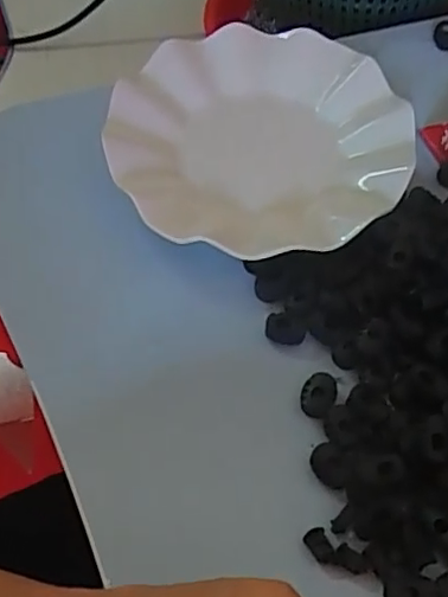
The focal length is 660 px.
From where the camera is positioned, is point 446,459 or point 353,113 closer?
point 446,459

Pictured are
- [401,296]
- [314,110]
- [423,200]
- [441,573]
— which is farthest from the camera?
[314,110]

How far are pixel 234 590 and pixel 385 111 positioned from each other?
0.990 ft

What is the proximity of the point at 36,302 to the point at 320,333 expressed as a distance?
7.29 inches

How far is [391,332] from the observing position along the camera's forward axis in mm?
329

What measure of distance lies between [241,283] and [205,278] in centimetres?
2.1

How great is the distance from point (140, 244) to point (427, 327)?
16.7 cm

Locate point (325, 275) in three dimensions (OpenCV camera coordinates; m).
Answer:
(0.055, -0.012, 0.356)

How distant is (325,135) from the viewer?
17.14 inches

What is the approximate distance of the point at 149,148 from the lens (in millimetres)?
416

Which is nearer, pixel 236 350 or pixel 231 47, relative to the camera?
pixel 236 350

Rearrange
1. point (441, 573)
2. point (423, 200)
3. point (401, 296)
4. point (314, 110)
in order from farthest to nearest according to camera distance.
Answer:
point (314, 110) > point (423, 200) > point (401, 296) > point (441, 573)

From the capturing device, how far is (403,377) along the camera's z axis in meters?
0.324

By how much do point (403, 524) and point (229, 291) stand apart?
6.02 inches

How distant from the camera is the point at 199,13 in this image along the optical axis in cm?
58.8

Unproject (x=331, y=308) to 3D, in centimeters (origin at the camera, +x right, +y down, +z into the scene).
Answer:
(5.7, 0.6, 34.5)

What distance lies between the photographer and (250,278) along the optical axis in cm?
36.4

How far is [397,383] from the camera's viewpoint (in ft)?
1.064

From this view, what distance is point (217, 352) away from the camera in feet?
1.208

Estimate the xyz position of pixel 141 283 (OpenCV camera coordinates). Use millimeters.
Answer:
(-48, -8, 392)

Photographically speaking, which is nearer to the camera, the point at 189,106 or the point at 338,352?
the point at 338,352

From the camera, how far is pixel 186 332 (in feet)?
1.244

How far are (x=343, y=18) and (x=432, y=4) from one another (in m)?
0.068
